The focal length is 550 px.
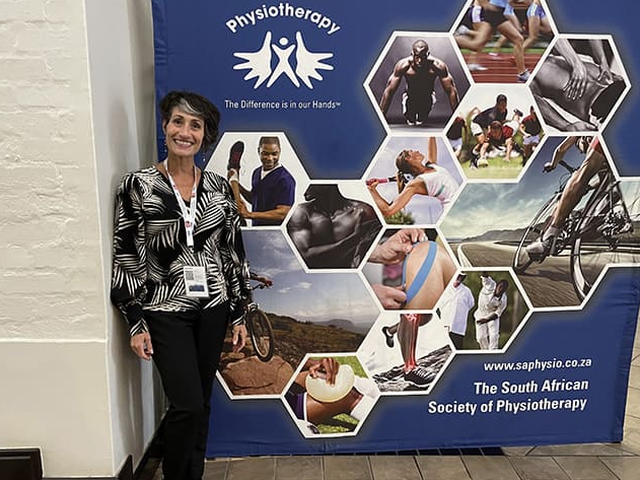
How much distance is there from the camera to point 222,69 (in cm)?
204

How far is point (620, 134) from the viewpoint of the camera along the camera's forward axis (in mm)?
2227

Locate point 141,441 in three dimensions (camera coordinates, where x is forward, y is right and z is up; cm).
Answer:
(213, -69, -78)

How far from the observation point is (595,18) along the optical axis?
2.15 m

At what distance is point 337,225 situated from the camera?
2.14 metres

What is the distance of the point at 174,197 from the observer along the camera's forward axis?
1780 mm

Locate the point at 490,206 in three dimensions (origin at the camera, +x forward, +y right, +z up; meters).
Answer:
(2.21, 0.67, 0.13)

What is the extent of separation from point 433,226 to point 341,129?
1.72 ft

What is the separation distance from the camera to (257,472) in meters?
2.20

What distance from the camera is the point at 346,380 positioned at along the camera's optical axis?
2.25m

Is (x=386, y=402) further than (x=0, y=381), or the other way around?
(x=386, y=402)

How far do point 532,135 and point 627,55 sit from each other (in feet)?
1.56

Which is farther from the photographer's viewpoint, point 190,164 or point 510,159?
point 510,159

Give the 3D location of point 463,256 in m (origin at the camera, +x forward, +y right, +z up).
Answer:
(2.22, 0.57, -0.06)

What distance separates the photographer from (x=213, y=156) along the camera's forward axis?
2.08 m

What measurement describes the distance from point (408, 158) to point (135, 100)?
1.05m

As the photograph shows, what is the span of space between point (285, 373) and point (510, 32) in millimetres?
1584

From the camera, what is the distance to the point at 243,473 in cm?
219

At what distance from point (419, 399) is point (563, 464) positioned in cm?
65

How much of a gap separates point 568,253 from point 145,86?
182 centimetres
